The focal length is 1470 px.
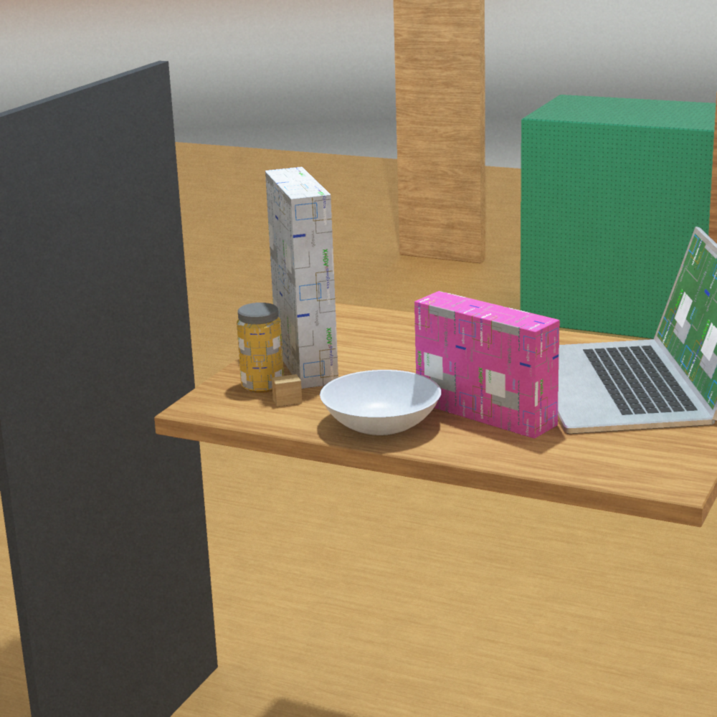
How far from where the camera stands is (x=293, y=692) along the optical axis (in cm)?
301.2

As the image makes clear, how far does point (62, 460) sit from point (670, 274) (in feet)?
8.871

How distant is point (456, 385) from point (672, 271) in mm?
2703

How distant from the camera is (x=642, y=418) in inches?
82.91

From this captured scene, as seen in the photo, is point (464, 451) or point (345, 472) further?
point (345, 472)

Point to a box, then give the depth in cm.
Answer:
(303, 274), 221.8 cm

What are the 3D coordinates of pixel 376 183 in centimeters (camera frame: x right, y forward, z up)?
(8.1, 678.7, 81.0)

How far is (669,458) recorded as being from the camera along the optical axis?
2.008 meters

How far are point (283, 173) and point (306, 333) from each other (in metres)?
0.263

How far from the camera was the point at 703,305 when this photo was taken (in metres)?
2.227

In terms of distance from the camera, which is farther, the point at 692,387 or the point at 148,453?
the point at 148,453

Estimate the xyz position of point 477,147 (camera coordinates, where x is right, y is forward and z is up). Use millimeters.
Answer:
(440, 5451, 783)

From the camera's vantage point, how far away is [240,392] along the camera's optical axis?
227.8 cm

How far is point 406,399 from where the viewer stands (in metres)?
2.188

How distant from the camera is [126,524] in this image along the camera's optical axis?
2.707 m

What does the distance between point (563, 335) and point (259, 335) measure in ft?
1.781

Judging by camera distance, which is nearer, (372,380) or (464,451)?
(464,451)

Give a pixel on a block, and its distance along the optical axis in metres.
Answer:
[287,390], 2.216 metres

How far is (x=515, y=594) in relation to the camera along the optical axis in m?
3.339
